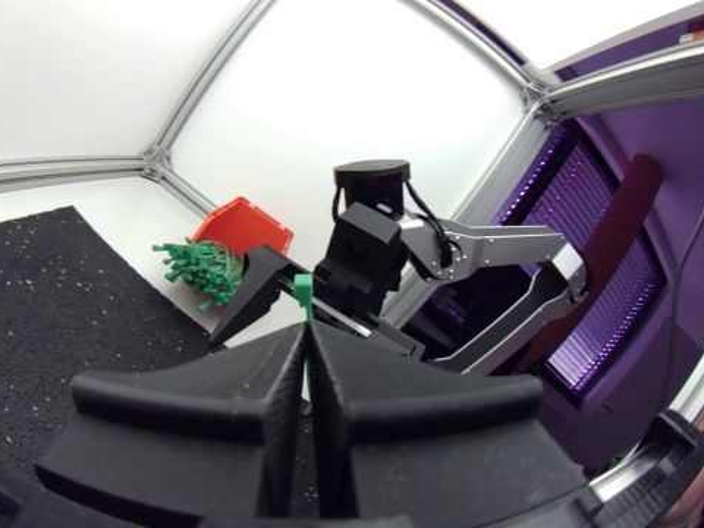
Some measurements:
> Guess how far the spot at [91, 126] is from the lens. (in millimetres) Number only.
454
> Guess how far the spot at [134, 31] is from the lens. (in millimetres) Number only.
381
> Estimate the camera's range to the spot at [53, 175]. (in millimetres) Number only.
390
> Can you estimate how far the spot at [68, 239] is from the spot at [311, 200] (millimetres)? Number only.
542
